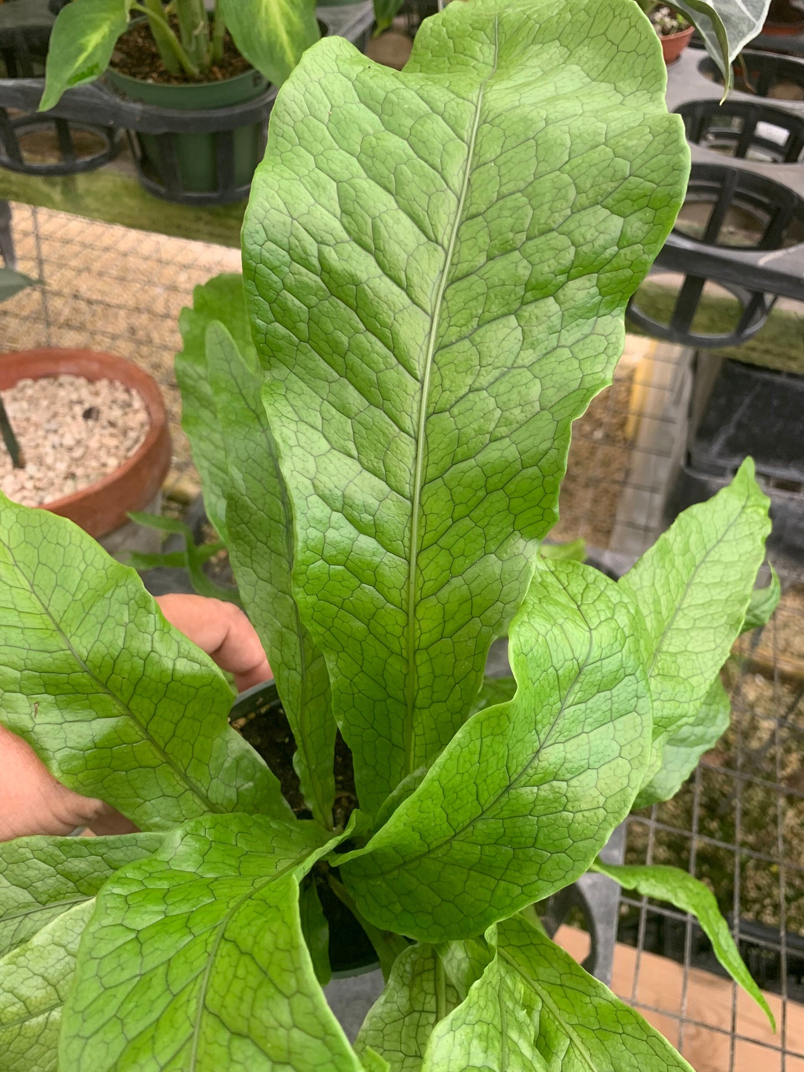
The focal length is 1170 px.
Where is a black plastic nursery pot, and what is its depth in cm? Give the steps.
Position in the image: (279, 758)
Opposite edges: (257, 685), (363, 972)
Span in the image = √((363 - 257)² + (972 - 685)²) = 306 px
True span ≈ 14.1 cm
Distance from the camera = focal length · true span / span in the image = 1170 · 14.1 / 306 = 53.9 cm
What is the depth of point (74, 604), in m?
0.43
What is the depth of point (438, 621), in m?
0.42
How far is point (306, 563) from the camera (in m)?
0.40
